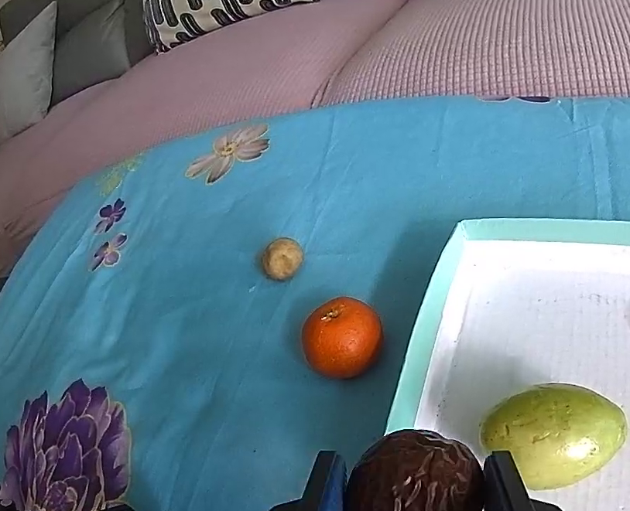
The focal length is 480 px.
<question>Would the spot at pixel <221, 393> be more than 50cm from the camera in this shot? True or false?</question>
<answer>false</answer>
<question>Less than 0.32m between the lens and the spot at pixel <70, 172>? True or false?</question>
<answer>false</answer>
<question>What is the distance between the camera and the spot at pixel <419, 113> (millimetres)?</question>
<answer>roughly 356mm</answer>
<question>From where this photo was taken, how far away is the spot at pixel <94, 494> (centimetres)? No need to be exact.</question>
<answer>roughly 23cm</answer>
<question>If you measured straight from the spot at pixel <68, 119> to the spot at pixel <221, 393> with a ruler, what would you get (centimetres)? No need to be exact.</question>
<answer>roughly 101cm</answer>
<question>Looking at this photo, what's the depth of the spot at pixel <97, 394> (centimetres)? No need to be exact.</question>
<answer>roughly 29cm</answer>
